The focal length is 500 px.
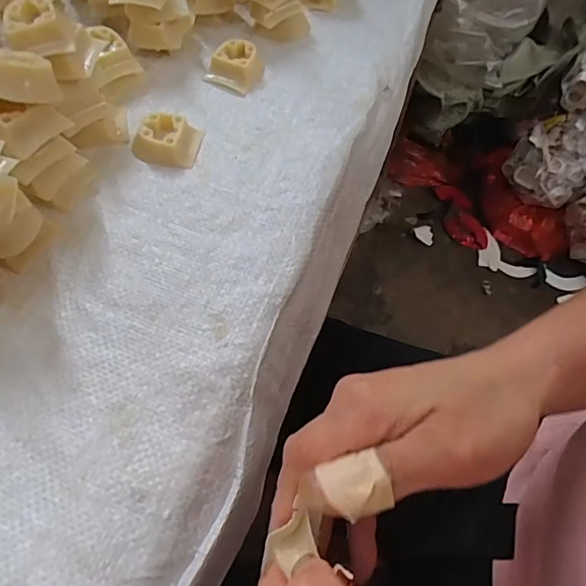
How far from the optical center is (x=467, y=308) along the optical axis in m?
1.139

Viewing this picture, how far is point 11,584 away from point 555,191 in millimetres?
1204

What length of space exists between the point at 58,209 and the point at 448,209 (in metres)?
1.102

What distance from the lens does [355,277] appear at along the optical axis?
3.699 feet

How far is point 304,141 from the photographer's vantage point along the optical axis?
35.7 cm

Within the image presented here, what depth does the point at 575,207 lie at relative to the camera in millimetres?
1122

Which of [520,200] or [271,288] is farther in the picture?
[520,200]

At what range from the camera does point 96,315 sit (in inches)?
11.01

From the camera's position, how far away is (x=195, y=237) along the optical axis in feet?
1.016

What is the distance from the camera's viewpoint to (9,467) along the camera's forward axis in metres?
0.233

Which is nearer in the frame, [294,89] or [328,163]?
[328,163]

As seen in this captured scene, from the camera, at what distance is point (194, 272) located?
0.975ft

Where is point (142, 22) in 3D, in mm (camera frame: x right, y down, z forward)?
(-115, -207, 380)

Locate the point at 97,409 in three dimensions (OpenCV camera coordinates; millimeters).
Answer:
(-99, 59, 251)

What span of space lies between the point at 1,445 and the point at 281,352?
15.1 centimetres

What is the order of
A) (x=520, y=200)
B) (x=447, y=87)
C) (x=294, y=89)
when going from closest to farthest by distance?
1. (x=294, y=89)
2. (x=447, y=87)
3. (x=520, y=200)

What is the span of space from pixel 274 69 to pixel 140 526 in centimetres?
34.0

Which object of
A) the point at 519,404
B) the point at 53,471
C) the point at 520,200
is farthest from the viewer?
the point at 520,200

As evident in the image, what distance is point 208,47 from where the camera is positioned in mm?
409

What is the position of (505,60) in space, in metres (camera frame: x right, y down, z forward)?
(0.465, -0.509, 1.084)

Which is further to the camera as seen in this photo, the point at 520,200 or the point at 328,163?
the point at 520,200

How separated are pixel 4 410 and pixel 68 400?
30 millimetres

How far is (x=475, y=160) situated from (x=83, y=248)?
46.60 inches
